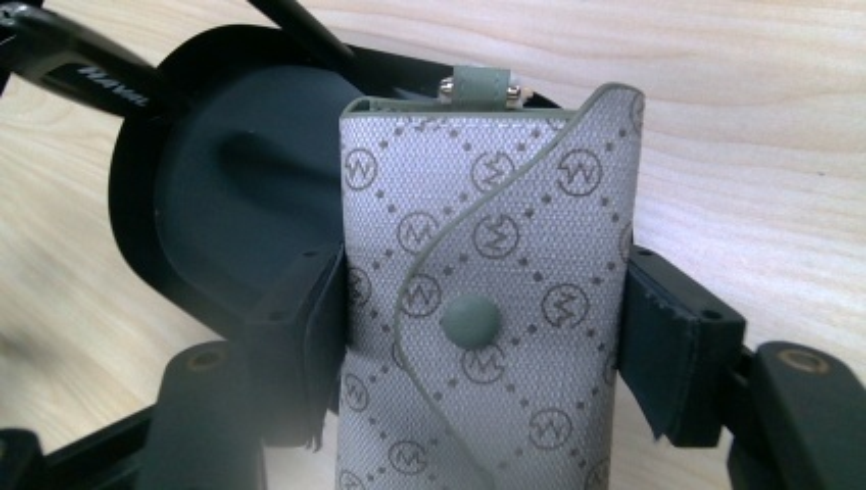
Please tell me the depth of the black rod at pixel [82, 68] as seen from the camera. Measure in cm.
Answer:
20.3 centimeters
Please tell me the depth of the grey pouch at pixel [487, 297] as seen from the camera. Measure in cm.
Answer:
7.8 centimeters
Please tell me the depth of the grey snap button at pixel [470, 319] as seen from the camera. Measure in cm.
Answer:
7.8 centimeters
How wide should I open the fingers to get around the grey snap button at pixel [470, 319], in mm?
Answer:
10 millimeters
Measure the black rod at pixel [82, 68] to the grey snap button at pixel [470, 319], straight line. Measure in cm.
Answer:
23.0 centimeters
